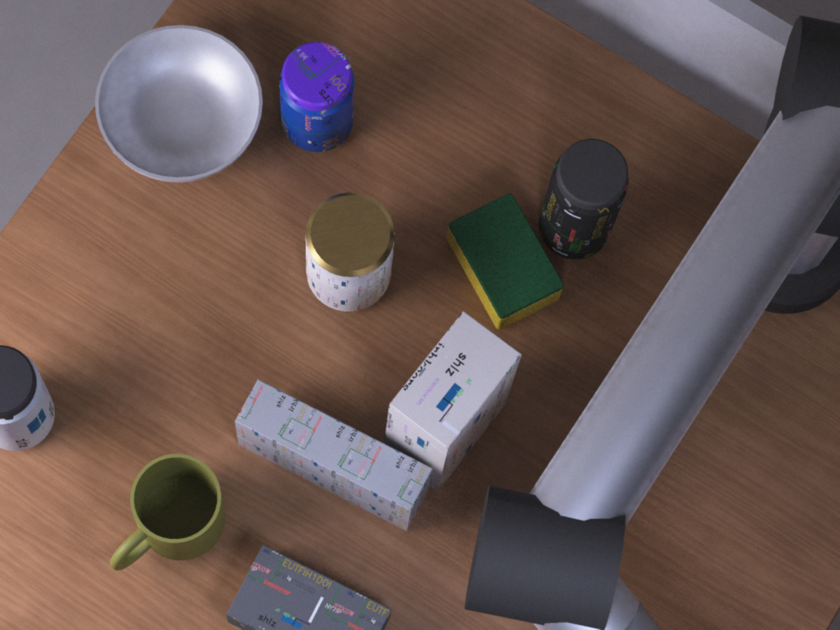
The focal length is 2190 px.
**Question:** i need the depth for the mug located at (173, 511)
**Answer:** 1.86 m

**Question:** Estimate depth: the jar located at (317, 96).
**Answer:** 1.85 m

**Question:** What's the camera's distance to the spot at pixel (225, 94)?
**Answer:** 1.96 m

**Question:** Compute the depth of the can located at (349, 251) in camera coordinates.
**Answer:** 1.82 m

